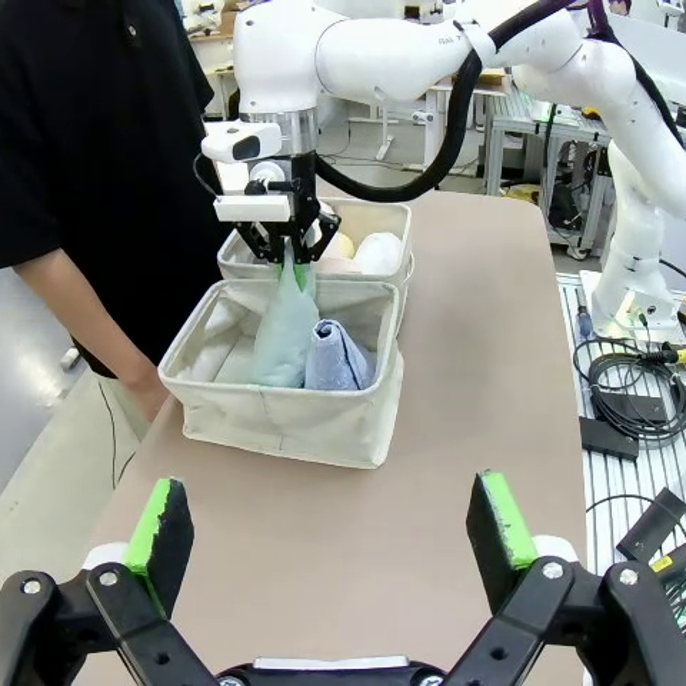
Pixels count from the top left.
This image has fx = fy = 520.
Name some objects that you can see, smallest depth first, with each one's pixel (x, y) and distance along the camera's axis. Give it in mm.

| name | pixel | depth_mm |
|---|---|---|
| rolled blue towel | [335, 362] | 548 |
| beige fabric storage bin | [207, 365] | 763 |
| beige fabric storage bin | [360, 219] | 899 |

